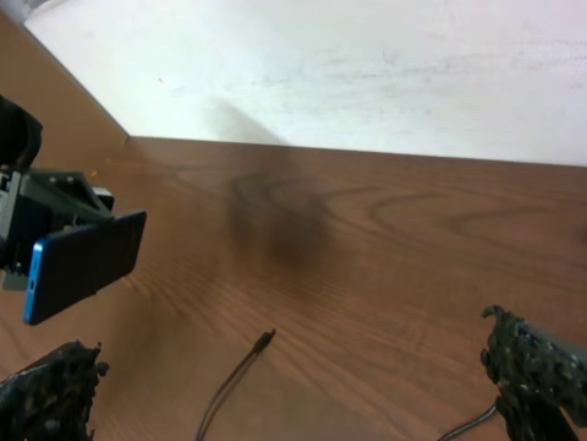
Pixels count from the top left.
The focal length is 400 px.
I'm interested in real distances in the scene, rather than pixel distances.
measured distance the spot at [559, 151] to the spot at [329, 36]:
12 inches
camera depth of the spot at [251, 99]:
27 inches
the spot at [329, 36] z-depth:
19 inches
